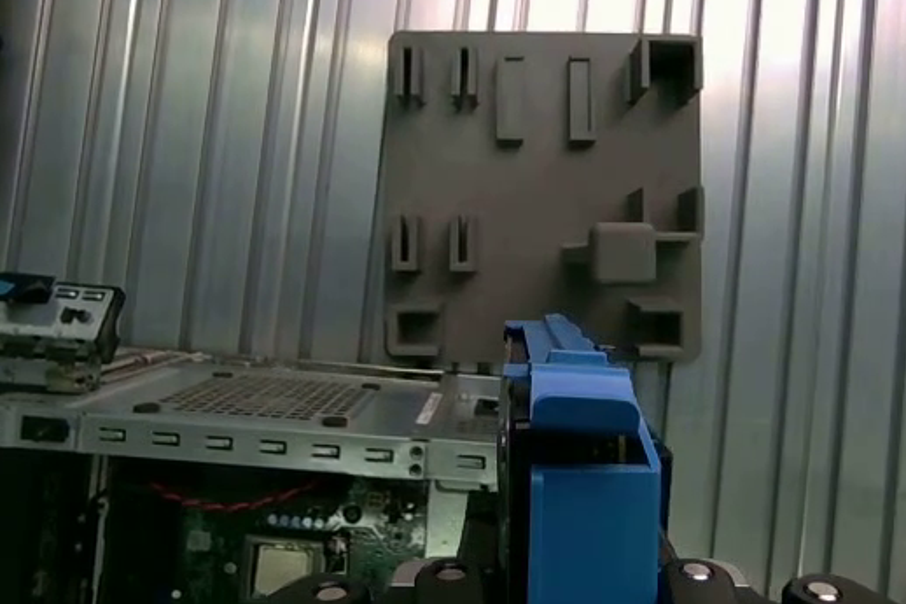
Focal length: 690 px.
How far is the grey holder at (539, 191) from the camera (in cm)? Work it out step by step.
Actual size: about 20.5 cm
Edges: (380, 197), (702, 205)
Apparent size = sqrt((702 - 380)^2 + (205 - 197)^2) = 322 px
Depth = focal length * actual size / apparent size = 690 * 20.5 / 322 = 43.9 cm
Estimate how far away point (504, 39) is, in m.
0.457
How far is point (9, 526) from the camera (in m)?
0.413
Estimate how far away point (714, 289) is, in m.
0.464
